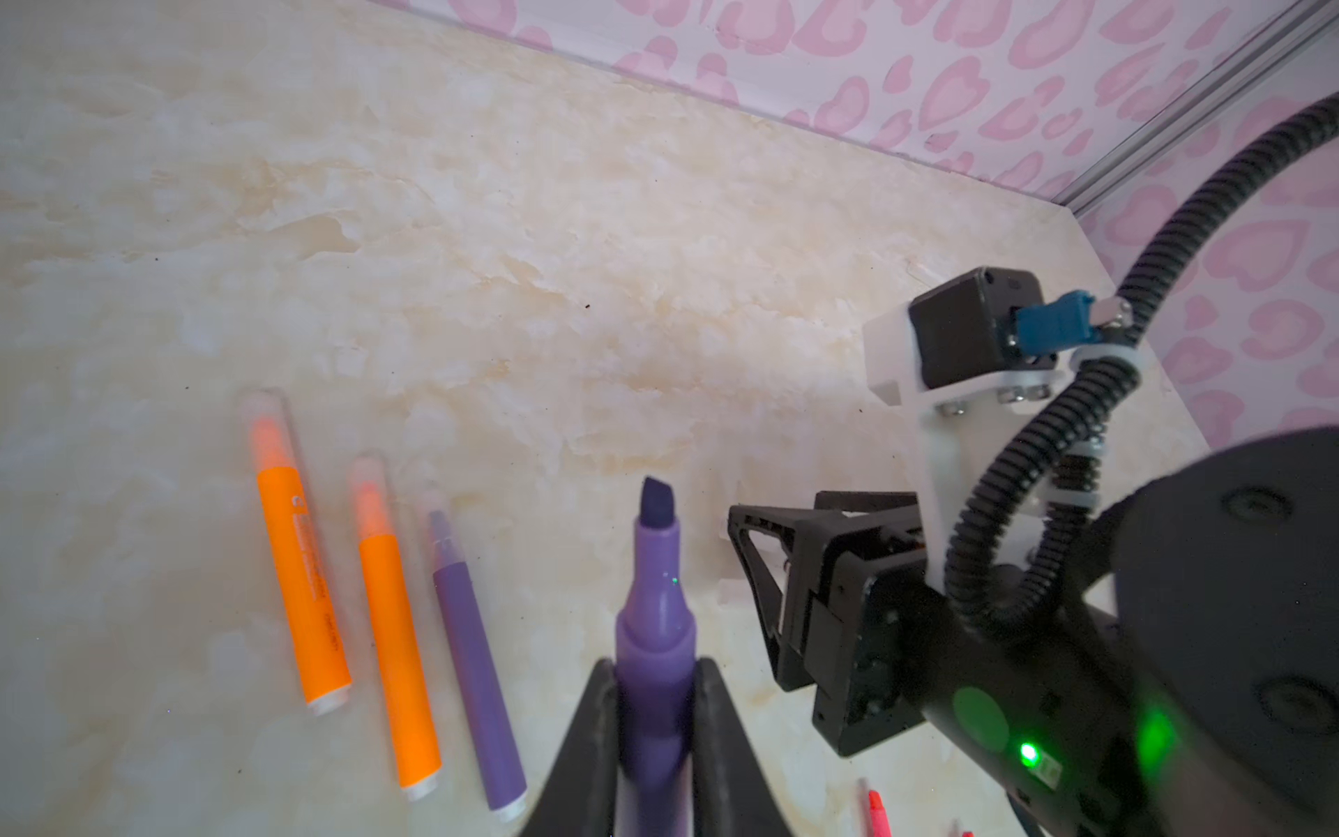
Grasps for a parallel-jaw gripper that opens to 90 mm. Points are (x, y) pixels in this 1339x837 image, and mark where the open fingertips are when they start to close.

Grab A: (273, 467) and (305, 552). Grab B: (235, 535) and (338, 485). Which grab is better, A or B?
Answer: B

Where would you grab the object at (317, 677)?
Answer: [[245, 567], [346, 531]]

